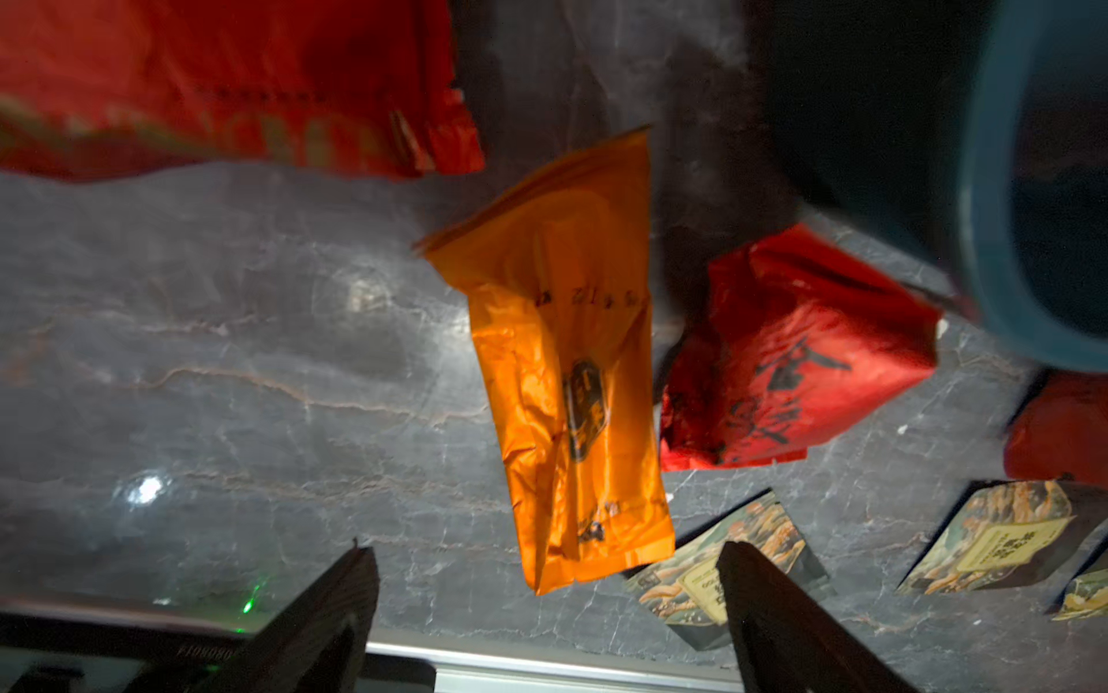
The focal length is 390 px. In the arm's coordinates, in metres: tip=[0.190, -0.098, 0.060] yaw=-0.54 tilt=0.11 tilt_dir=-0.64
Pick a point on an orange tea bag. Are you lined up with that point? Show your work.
Orange tea bag: pixel (544, 261)
Spot straight below the gripper: (537, 443)
Gap right in the image ≈ 0.001 m
Gap up in the image ≈ 0.064 m
Image right, in the arm's axes = (cos(yaw), sin(yaw)) = (cos(-0.54), sin(-0.54)) = (0.858, -0.514)
Image up, in the arm's axes = (-sin(yaw), cos(yaw)) = (0.514, 0.858)
Move = gap right * image right + gap up * image up = 0.001 * (0.858, -0.514) + 0.064 * (0.514, 0.858) = (0.034, 0.054) m
New position = tip + move = (0.190, -0.098) + (0.034, 0.054) = (0.224, -0.044) m
Length of the move = sqrt(0.034^2 + 0.054^2) = 0.064 m
Lined up (within 0.02 m)? 0.064 >= 0.02, so no
